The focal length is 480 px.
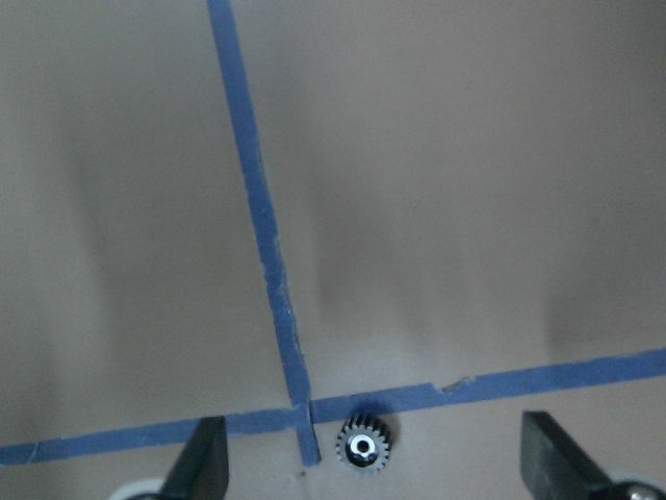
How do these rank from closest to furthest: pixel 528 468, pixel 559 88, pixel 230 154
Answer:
1. pixel 528 468
2. pixel 559 88
3. pixel 230 154

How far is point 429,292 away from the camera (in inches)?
8.30

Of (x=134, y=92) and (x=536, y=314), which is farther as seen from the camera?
(x=134, y=92)

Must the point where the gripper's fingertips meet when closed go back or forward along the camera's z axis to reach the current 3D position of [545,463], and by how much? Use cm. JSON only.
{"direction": "back", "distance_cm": 3.2}

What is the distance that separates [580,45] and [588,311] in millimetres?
109

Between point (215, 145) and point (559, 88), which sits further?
point (215, 145)

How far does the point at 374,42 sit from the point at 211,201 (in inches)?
3.97

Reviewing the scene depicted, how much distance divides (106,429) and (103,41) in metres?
0.19

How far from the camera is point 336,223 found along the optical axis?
215 mm

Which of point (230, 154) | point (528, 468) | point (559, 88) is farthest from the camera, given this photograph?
point (230, 154)

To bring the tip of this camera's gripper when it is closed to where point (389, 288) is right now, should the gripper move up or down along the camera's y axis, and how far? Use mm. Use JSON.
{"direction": "up", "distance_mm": 41}

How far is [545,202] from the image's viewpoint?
0.20 metres

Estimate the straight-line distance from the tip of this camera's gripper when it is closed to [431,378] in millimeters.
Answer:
62

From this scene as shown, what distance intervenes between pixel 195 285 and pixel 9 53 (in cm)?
14.8

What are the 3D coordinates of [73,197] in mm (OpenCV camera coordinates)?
(-128, -26, 237)

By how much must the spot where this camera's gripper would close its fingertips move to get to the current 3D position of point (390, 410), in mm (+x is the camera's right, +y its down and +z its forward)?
(13, 15, 58)

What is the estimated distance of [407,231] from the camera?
21.0cm

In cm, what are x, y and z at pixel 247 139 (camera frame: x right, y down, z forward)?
(-4.0, -5.0, 21.9)

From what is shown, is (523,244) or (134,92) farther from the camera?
(134,92)

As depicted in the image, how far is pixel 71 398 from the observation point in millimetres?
245

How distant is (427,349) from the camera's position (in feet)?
0.70

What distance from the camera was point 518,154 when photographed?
0.20 metres

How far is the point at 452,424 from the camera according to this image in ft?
0.70

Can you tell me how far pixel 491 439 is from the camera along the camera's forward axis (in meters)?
0.21

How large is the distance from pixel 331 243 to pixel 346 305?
0.095ft

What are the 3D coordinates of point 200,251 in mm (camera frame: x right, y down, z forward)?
(-63, 1, 228)

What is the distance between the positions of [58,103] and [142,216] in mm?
69
